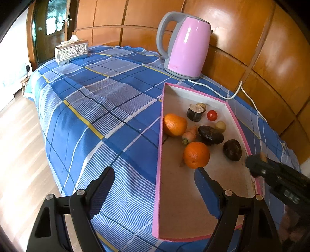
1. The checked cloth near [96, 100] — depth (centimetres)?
I'd estimate 21.7 cm.
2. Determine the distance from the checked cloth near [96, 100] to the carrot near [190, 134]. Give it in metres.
Looks like 0.191 m.
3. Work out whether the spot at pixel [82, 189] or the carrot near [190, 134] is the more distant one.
It's the carrot near [190, 134].
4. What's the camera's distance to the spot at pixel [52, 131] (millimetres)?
Around 190 mm.
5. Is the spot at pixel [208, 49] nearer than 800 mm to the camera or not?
Yep
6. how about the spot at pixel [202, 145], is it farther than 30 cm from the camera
Nope
